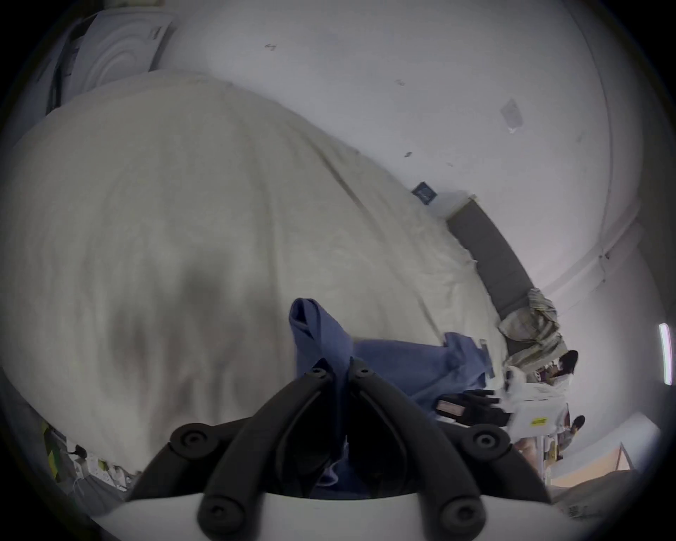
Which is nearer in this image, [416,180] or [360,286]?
[360,286]

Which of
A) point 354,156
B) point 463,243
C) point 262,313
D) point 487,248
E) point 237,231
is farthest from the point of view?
point 463,243

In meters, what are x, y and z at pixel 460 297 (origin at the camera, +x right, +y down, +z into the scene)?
(0.455, 0.098, 0.657)

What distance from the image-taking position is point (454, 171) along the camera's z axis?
1.114m

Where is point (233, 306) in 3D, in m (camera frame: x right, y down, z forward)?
(-0.112, 0.038, 0.194)

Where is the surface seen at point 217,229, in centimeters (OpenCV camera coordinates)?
(-15.5, -5.4, 22.3)

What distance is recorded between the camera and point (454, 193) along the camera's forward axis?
4.116 feet

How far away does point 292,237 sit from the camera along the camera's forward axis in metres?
0.299

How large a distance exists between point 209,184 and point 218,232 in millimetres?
95

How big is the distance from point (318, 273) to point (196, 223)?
0.185 meters

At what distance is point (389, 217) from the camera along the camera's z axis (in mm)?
602

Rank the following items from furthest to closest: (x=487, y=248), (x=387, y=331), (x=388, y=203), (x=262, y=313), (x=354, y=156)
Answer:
(x=487, y=248), (x=354, y=156), (x=388, y=203), (x=387, y=331), (x=262, y=313)

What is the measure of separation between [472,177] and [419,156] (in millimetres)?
478

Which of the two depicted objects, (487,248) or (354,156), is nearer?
(354,156)

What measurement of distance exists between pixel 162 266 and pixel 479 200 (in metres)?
1.830

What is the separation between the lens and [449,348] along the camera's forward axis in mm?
402

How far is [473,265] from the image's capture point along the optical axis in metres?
0.998

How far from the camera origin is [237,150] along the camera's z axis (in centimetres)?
32.4

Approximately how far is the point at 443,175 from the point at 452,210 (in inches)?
11.83

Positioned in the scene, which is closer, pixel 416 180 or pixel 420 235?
pixel 420 235

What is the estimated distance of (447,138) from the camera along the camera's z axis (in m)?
0.933

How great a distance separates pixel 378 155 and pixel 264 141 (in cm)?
84.5

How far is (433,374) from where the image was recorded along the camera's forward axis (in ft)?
1.034
